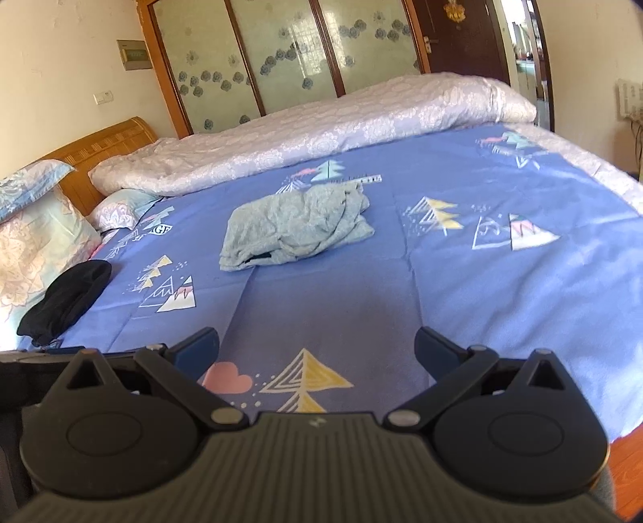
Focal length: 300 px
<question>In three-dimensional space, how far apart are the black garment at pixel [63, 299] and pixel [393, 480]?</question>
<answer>roughly 722 millimeters</answer>
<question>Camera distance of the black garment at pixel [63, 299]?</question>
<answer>roughly 484 millimeters</answer>
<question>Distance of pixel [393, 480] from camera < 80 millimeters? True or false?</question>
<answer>true</answer>
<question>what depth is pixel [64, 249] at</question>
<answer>roughly 689 millimeters</answer>
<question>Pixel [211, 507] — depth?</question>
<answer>roughly 33 millimeters</answer>
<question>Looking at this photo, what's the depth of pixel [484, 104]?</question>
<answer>roughly 753 millimeters</answer>
